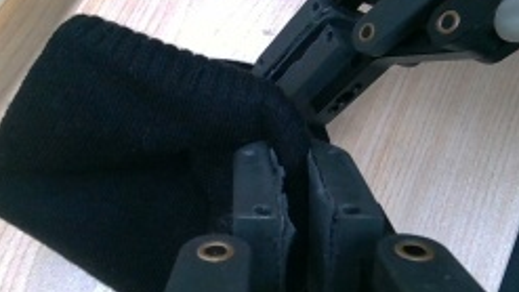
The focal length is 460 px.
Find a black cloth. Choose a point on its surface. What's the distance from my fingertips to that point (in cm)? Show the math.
Where the fingertips would meet: at (280, 183), depth: about 11.4 cm
Black cloth: at (131, 116), depth: about 9.2 cm
Forward = object depth - fingertip depth = 9.2 - 11.4 = -2.2 cm
Right of the fingertips: about -3.2 cm
Down from the fingertips: about -1.5 cm
Distance = sqrt(forward^2 + right^2 + down^2) = sqrt((-2.2)^2 + (-3.2)^2 + (-1.5)^2) = 4.2 cm
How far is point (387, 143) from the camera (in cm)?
16.4
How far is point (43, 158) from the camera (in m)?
0.094
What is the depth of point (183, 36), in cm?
17.4
